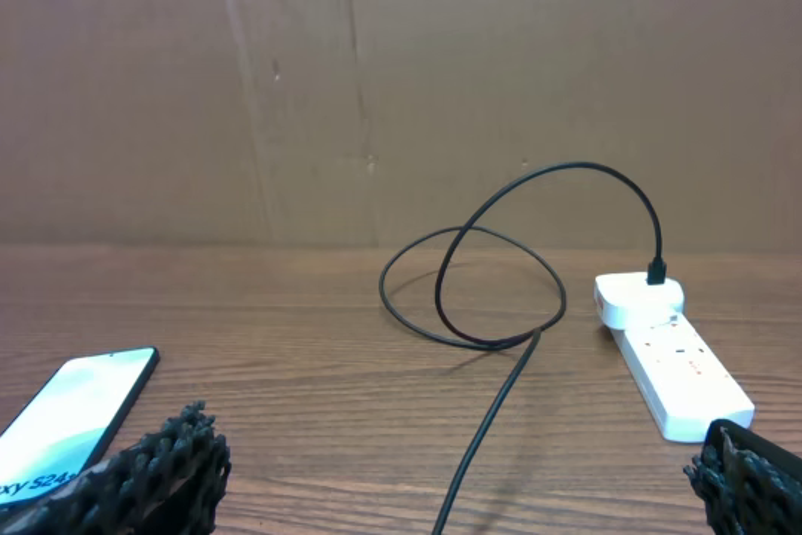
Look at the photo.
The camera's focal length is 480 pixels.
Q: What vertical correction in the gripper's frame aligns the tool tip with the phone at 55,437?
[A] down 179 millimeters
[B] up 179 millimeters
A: A
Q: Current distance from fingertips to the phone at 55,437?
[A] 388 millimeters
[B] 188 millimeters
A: A
